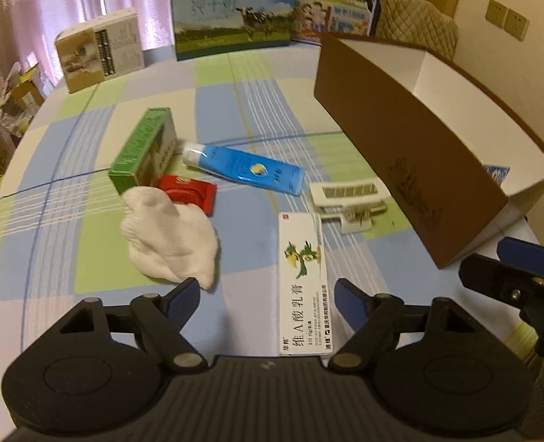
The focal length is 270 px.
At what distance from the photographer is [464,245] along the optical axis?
7.86 inches

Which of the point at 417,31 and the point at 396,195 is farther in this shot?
the point at 417,31

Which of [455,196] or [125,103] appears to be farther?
[125,103]

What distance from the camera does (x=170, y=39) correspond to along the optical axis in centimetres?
112.8

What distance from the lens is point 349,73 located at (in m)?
0.301

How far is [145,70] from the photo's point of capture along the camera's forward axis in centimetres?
45.4

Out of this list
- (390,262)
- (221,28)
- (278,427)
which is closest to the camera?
(278,427)

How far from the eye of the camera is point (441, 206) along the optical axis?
8.70 inches

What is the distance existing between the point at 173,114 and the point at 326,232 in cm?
27.8

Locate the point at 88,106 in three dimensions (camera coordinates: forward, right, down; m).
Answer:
(0.377, -0.331, -0.204)

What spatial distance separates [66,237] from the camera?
0.234 metres

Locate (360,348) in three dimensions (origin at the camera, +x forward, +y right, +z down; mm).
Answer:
(67, 24, 35)

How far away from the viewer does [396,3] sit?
52.3cm

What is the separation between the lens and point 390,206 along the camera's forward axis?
28.5 cm

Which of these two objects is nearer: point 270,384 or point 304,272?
point 270,384

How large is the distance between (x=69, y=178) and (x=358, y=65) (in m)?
0.391

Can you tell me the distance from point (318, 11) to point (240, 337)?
67.1 cm

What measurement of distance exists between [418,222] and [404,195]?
34 millimetres

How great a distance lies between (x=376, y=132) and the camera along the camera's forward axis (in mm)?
290

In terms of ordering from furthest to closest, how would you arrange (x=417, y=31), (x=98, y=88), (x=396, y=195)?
(x=417, y=31) > (x=98, y=88) > (x=396, y=195)

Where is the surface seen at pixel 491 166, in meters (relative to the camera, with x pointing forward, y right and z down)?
(0.275, 0.298, -0.071)

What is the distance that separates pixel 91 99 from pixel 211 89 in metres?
0.235

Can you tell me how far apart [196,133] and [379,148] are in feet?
0.757
